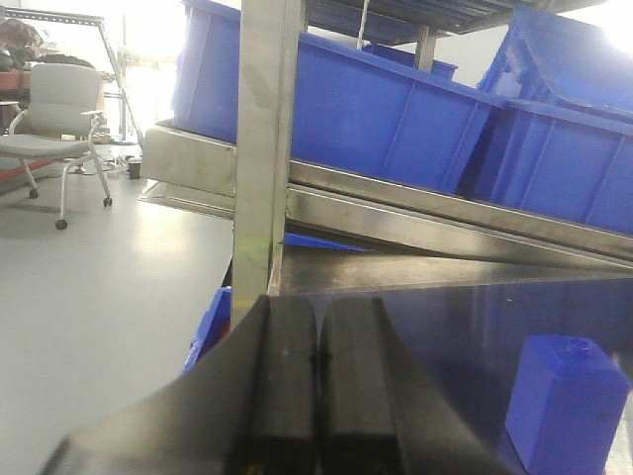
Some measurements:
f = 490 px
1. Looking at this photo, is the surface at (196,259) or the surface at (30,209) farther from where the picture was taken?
The surface at (30,209).
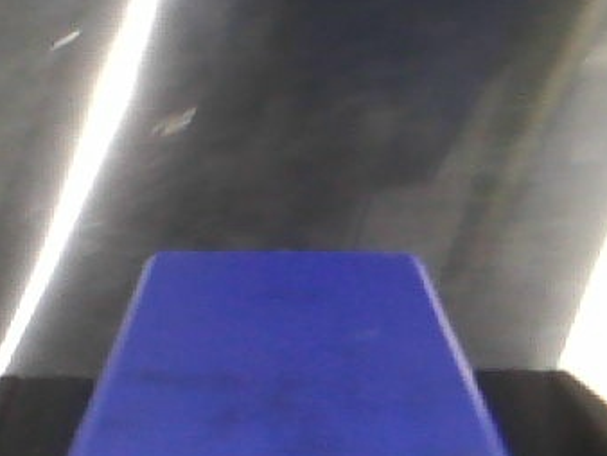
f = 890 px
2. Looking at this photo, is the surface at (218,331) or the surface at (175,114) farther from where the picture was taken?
The surface at (175,114).
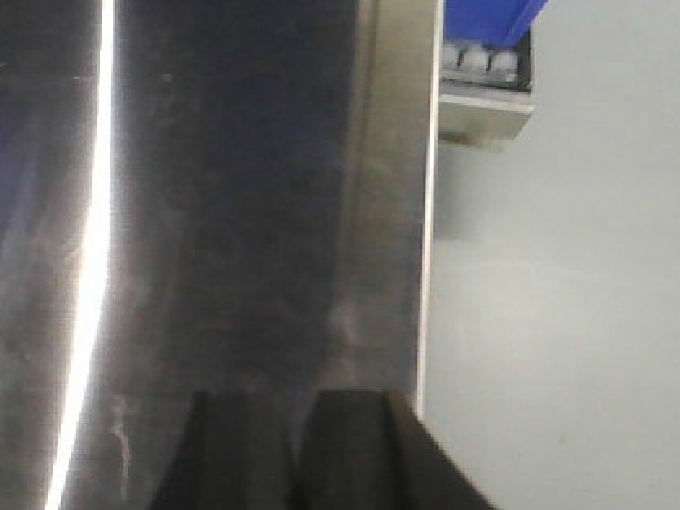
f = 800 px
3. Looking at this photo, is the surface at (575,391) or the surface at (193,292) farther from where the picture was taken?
The surface at (575,391).
